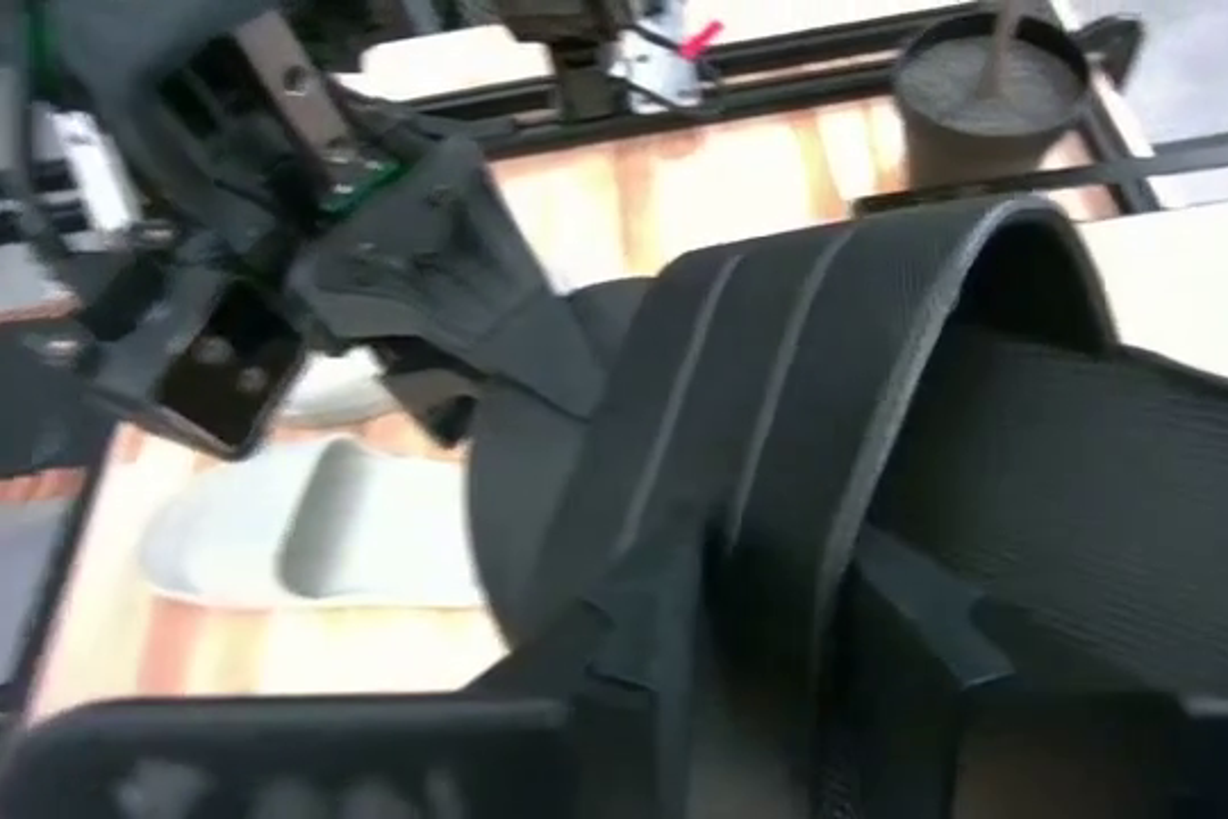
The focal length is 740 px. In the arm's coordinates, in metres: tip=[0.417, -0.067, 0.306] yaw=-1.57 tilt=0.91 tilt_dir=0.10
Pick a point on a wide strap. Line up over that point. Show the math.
Wide strap: at (785, 578)
Where the gripper would land: (773, 532)
Error right in the picture ≈ 0.002 m
Error up in the picture ≈ -0.011 m
Picture right, in the arm's axes = (cos(yaw), sin(yaw)) = (cos(-1.57), sin(-1.57)) = (0.001, -1.000)
Picture up, in the arm's axes = (-sin(yaw), cos(yaw)) = (1.000, 0.001)
Move = error right × picture right + error up × picture up = 0.002 × (0.001, -1.000) + (-0.011) × (1.000, 0.001) = (-0.011, -0.002) m
New position = tip + move = (0.417, -0.067) + (-0.011, -0.002) = (0.406, -0.069) m
Distance to move = √((-0.011)² + (-0.002)²) = 0.011 m
Already lined up (within 0.02 m)? 0.011 < 0.02, so yes
